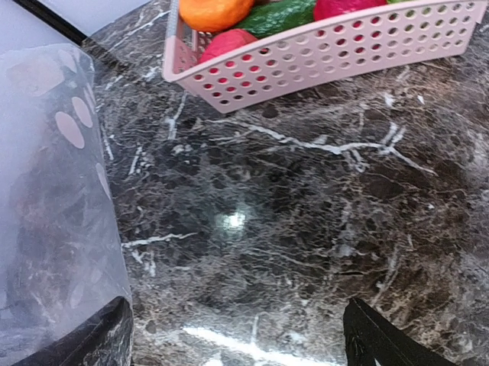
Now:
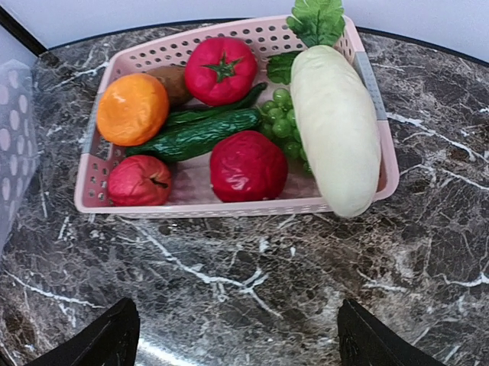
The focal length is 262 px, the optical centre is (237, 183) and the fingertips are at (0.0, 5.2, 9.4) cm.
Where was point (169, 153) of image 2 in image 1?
[263, 29]
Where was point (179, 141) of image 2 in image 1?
[273, 16]
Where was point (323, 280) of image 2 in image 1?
[462, 124]
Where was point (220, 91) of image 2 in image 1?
out of view
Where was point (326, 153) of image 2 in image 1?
out of view
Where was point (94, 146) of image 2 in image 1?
[179, 32]
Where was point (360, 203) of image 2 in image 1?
out of view
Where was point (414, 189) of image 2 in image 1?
out of view
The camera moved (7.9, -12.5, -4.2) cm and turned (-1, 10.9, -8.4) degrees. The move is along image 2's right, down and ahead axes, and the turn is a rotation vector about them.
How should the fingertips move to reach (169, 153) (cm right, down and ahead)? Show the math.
Same point in image 1: (263, 29)
Lens distortion: too large to triangulate
Depth ≈ 27.4 cm
Right of the camera ≈ -7.3 cm
Down from the camera ≈ -3.2 cm
Offset = (right, down, depth) - fingertips = (-7.3, -3.2, 27.4) - (0.0, 5.2, 9.4) = (-7.3, -8.4, 18.0) cm
Between the fingers? no
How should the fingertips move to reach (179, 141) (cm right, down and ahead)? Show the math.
Same point in image 1: (273, 16)
Lens distortion: too large to triangulate
Depth ≈ 26.6 cm
Right of the camera ≈ -6.0 cm
Down from the camera ≈ -4.4 cm
Offset = (right, down, depth) - fingertips = (-6.0, -4.4, 26.6) - (0.0, 5.2, 9.4) = (-6.0, -9.6, 17.2) cm
Between the fingers? no
